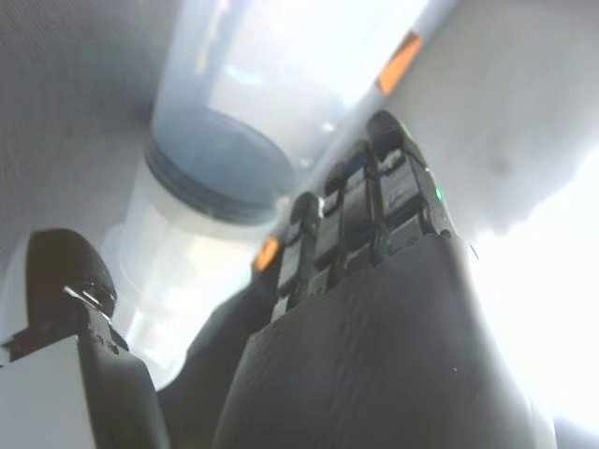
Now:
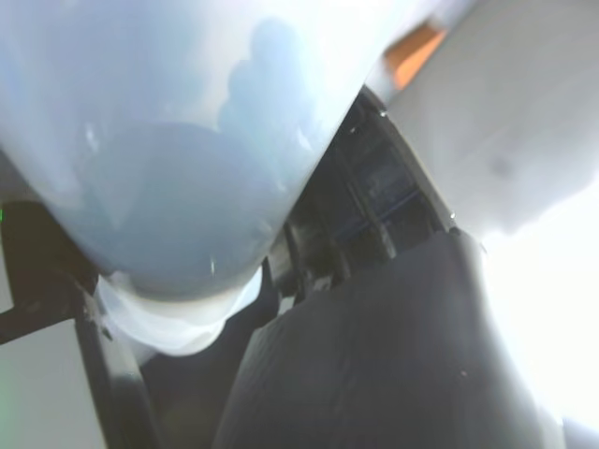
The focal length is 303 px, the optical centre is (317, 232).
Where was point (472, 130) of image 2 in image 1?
[459, 130]
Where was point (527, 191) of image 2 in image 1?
[518, 185]
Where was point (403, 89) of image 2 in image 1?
[390, 94]
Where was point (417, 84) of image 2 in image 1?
[404, 91]
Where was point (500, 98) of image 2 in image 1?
[483, 98]
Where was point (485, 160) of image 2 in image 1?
[474, 158]
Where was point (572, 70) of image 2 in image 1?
[547, 67]
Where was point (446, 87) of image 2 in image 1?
[431, 91]
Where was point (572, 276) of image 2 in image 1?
[572, 267]
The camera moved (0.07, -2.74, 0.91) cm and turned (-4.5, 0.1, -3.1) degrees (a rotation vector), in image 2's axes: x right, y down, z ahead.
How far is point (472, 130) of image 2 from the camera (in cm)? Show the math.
In image 1: (459, 130)
Lens distortion: small
Corrected for the turn = (459, 130) rotated by (4.5, -0.1, 3.1) degrees = (469, 111)
Disparity in y = 111 − 130 = -19 px
Pixels from centre = 111 − 232 = -121 px
Depth = (focal length × move down − pixels from centre × move ahead) / disparity = (303 × (-2.74) − (-121) × 0.91) / (-19) = (-830.22 − (-110.11)) / (-19) = -720.11 / (-19) = 37.9 cm
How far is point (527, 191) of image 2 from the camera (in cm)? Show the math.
In image 1: (518, 185)
Lens distortion: small
Corrected for the turn = (518, 185) rotated by (4.5, -0.1, 3.1) degrees = (523, 172)
Disparity in y = 172 − 191 = -19 px
Pixels from centre = 172 − 232 = -60 px
Depth = (focal length × move down − pixels from centre × move ahead) / disparity = (303 × (-2.74) − (-60) × 0.91) / (-19) = (-830.22 − (-54.6)) / (-19) = -775.62 / (-19) = 40.8 cm
